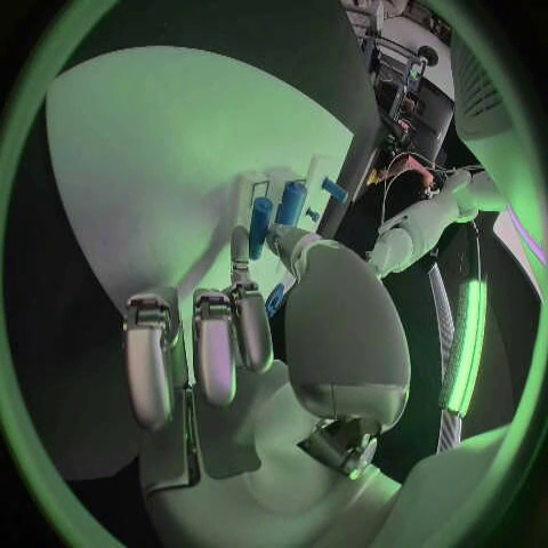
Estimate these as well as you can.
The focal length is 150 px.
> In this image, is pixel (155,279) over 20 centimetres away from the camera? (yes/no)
no
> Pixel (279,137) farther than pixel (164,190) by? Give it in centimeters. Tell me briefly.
The gap is 4.6 centimetres.
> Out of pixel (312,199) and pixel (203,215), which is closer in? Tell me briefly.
Pixel (203,215) is nearer.
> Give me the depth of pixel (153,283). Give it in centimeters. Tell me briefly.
9.3 centimetres.
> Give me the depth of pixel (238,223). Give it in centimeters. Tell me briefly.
13.7 centimetres from the camera.
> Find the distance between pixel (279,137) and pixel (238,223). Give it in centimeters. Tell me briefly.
Roughly 7.3 centimetres in a straight line.
